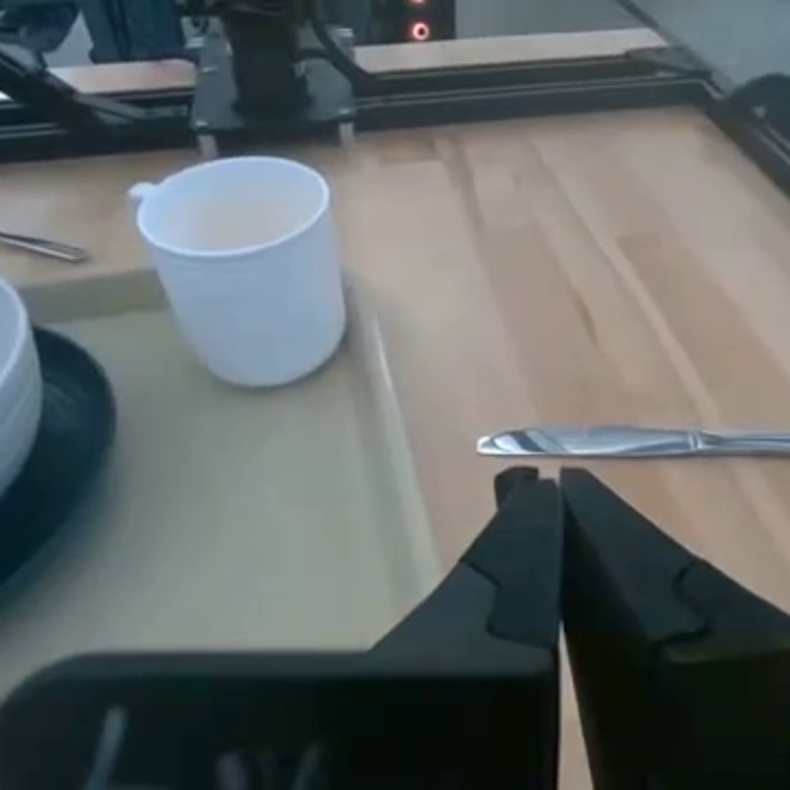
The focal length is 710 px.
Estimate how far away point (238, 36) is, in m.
0.525
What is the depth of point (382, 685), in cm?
3.4
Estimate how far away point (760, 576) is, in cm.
30.1
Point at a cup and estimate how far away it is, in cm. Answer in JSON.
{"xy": [242, 262], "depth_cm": 30.3}
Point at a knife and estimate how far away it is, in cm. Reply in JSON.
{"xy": [703, 446], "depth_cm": 35.0}
